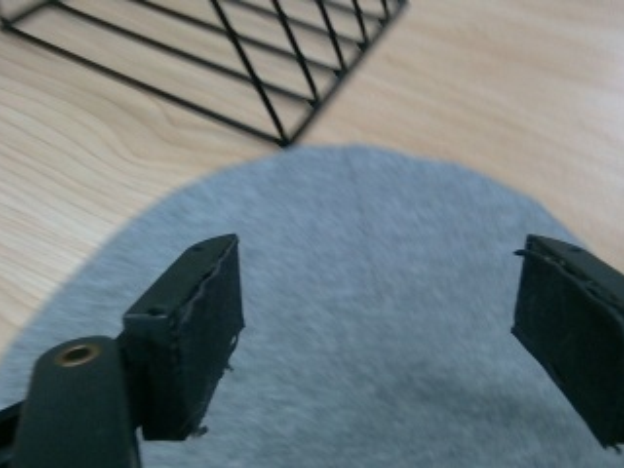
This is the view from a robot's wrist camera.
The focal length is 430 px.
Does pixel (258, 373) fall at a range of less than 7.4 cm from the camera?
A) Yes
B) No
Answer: B) No
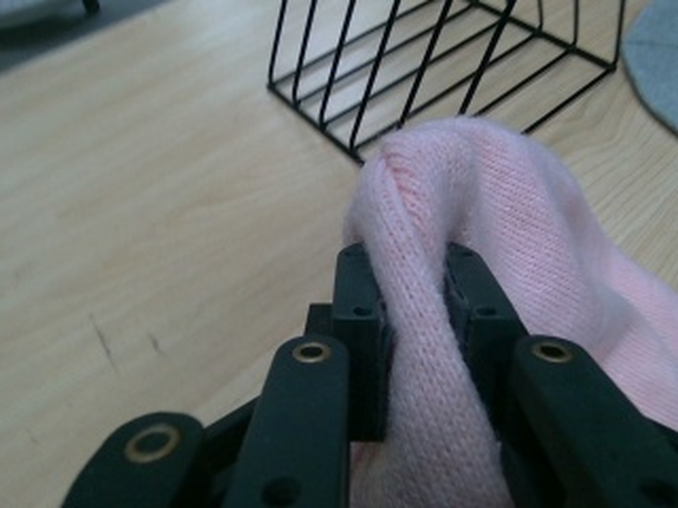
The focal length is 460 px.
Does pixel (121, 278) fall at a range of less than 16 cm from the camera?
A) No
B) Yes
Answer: A) No
